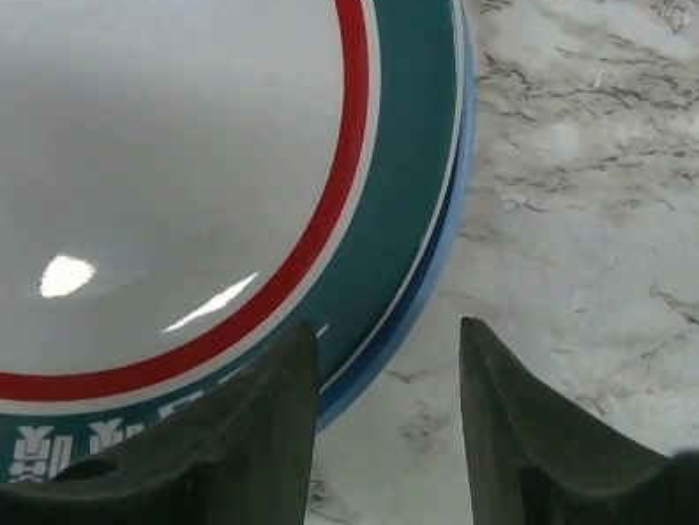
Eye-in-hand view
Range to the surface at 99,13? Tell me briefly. It's about 6.7 in away.
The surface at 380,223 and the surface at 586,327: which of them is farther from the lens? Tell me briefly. The farther one is the surface at 586,327.
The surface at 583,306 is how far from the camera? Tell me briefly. Somewhere near 7.9 in.
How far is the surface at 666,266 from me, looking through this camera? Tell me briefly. Around 7.7 in.
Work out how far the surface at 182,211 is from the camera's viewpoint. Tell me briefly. Close to 7.1 in.
